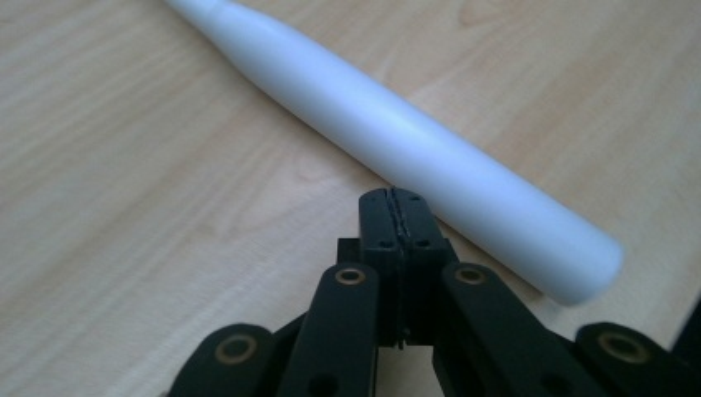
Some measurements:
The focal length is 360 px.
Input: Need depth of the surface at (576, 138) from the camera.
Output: 14.0 cm
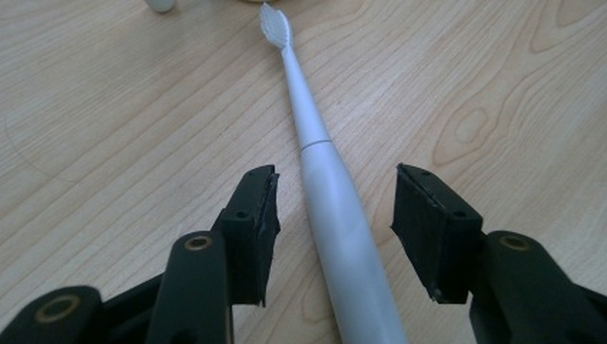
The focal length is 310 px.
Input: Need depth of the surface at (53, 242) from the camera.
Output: 14.3 cm
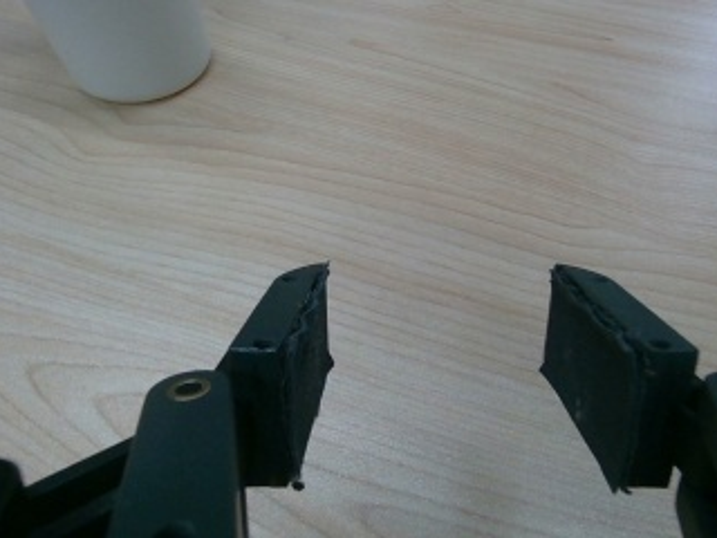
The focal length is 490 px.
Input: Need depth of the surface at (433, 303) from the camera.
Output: 17.4 cm
